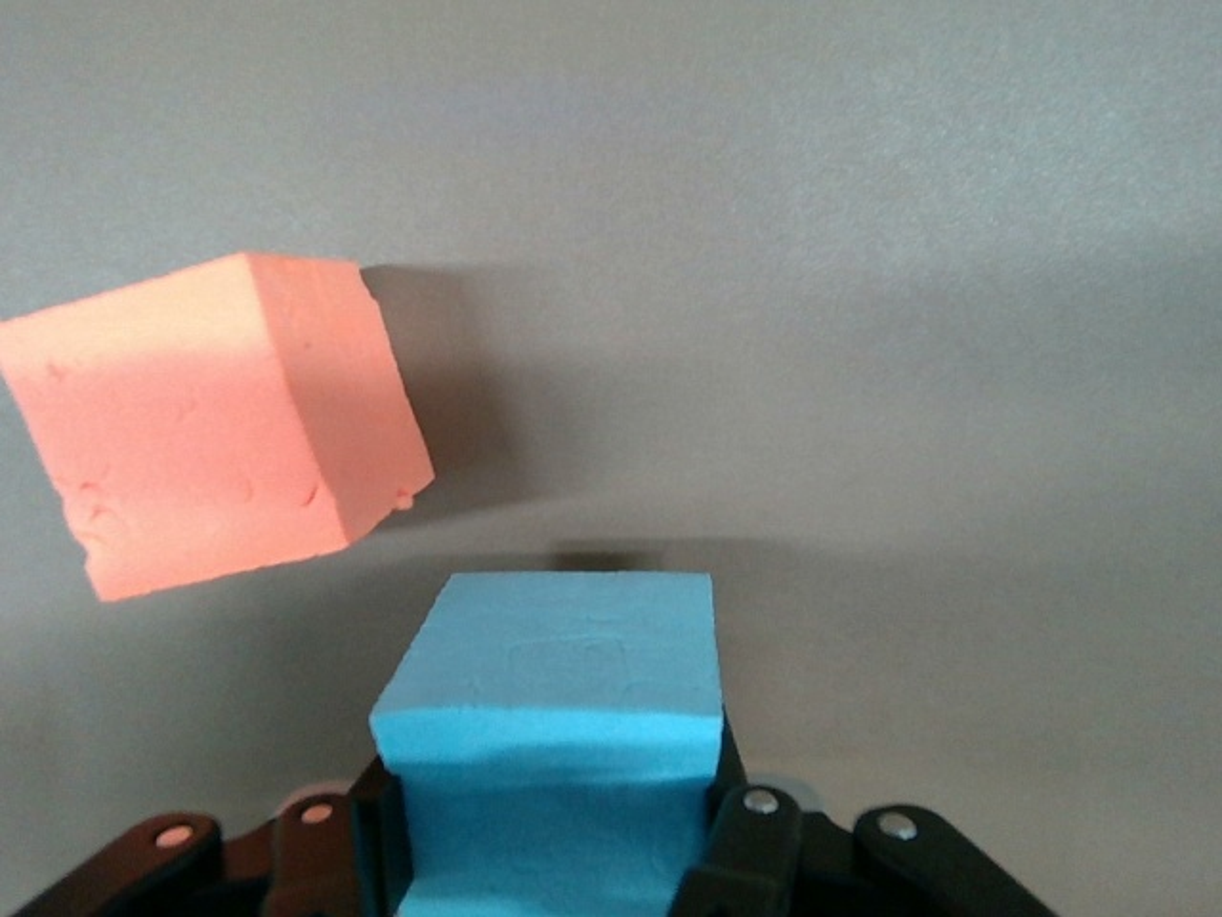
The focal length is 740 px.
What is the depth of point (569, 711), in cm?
11.9
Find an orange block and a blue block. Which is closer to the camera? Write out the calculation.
Orange block: pixel (218, 411), depth ~ 14.5 cm
Blue block: pixel (545, 721), depth ~ 11.9 cm
Comparison: 11.9 < 14.5
Closer: blue block
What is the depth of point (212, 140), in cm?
19.2
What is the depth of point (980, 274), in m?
0.182
